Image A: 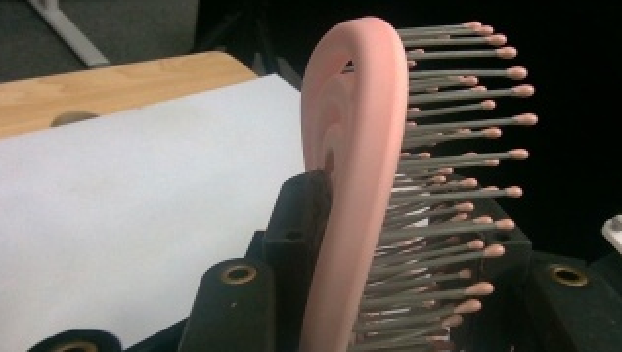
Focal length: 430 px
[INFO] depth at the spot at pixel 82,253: 302 millimetres
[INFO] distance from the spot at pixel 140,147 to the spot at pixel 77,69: 1235 millimetres
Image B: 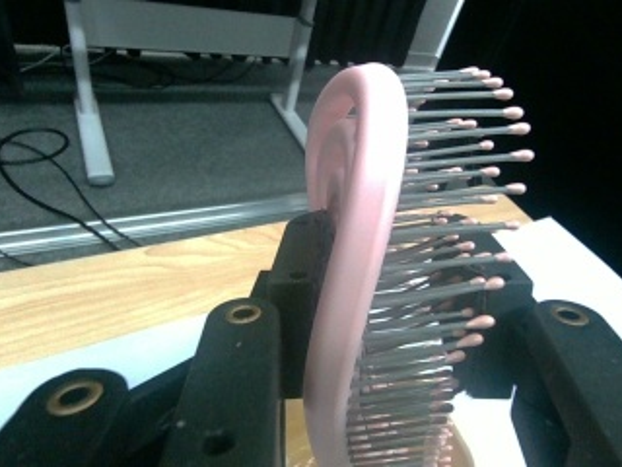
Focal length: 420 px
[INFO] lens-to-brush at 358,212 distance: 64 millimetres
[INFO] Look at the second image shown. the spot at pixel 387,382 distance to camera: 81 millimetres
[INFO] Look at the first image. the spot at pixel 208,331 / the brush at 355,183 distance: 30 millimetres
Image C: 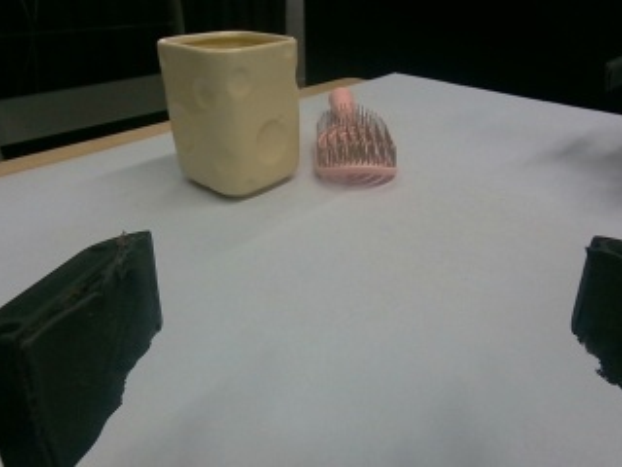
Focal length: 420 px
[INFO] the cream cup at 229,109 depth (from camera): 290 millimetres
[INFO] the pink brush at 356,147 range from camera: 354 millimetres
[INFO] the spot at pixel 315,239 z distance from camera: 284 millimetres
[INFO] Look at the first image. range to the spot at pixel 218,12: 1437 millimetres
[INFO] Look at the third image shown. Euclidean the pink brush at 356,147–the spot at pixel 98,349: 308 millimetres
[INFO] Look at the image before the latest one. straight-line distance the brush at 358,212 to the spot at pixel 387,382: 37 millimetres
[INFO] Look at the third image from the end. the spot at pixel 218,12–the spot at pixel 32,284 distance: 1315 millimetres
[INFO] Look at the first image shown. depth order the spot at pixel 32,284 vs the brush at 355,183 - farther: the spot at pixel 32,284
